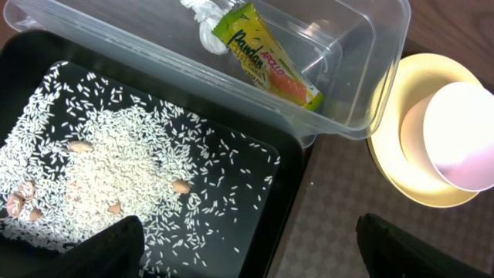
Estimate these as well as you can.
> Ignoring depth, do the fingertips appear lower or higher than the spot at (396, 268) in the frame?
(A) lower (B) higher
B
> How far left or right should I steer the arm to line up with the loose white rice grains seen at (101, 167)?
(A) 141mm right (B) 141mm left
B
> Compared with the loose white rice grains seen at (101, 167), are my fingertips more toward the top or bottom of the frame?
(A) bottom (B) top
A
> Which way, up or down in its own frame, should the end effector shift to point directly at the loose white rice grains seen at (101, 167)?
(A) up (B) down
B
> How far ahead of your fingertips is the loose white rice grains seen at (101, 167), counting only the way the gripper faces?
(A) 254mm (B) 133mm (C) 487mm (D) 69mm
B
